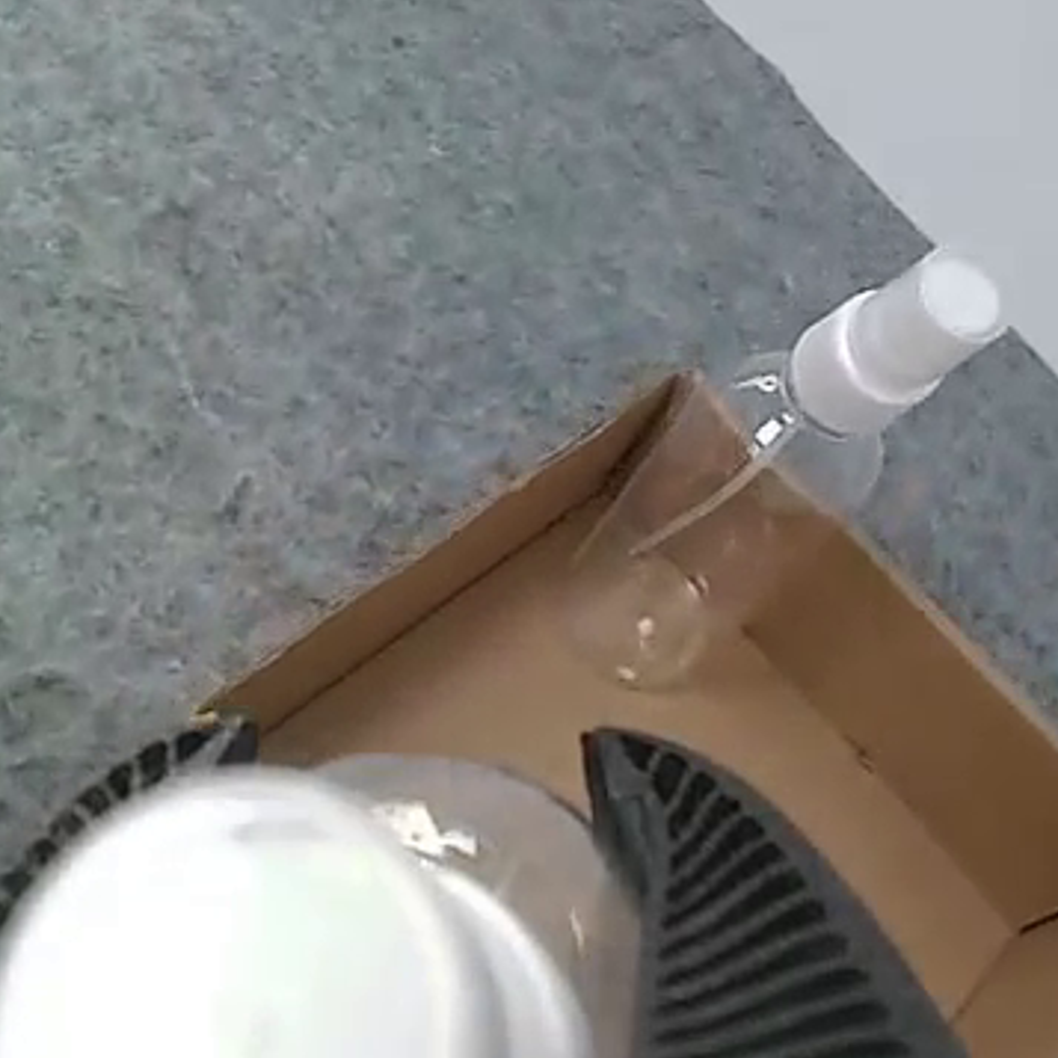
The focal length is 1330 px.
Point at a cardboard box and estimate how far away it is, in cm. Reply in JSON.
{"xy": [1015, 881], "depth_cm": 33.1}
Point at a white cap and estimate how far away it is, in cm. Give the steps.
Pixel: (881, 351)
Edges: (861, 294), (929, 392)
Size in the image = √((929 − 861)² + (392 − 294)²) = 119 px
True size ≈ 2.1 cm
Distance from the camera = focal length × true size / size in the image = 1330 × 2.1 / 119 = 23.5 cm
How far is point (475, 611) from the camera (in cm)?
34.2
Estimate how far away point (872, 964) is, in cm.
9.0
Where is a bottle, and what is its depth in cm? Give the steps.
Pixel: (703, 529)
Edges: (714, 395), (837, 519)
Size in the image = √((837 − 714)² + (519 − 395)²) = 175 px
True size ≈ 3.7 cm
Distance from the camera = focal length × true size / size in the image = 1330 × 3.7 / 175 = 28.1 cm
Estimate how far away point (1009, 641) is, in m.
0.388
